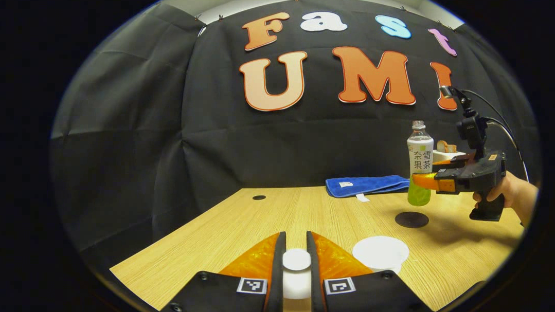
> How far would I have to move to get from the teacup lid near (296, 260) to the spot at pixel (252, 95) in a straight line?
74.2 centimetres
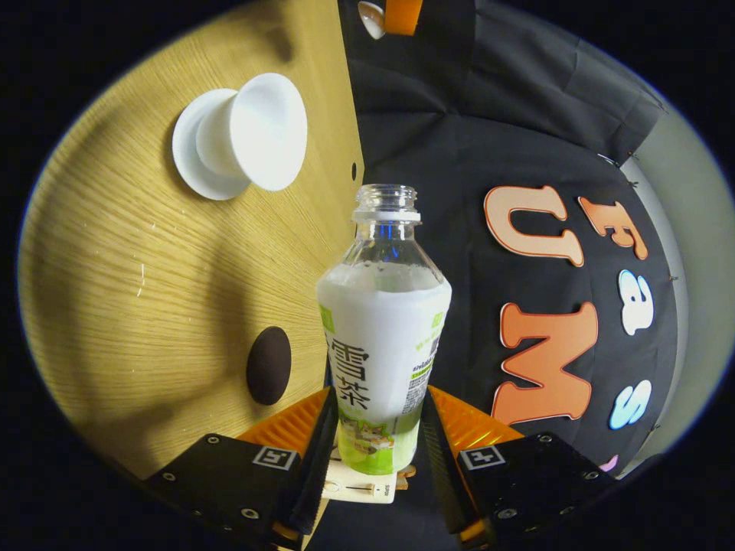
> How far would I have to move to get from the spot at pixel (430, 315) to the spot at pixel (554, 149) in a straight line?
94.3 centimetres
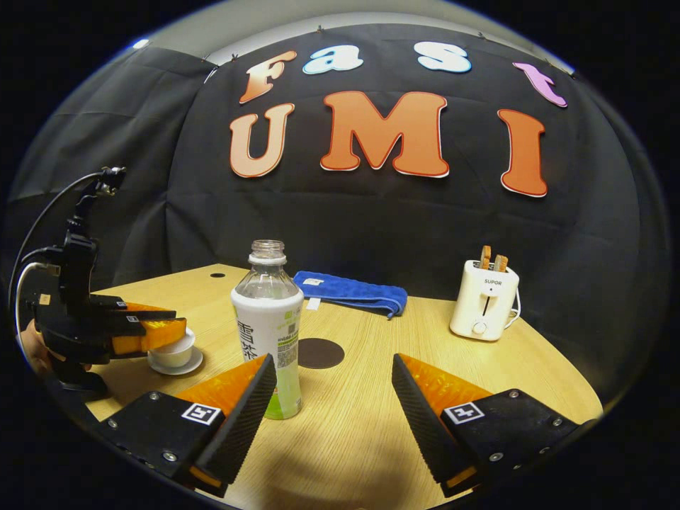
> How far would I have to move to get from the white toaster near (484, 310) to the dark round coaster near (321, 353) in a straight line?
28.2 centimetres
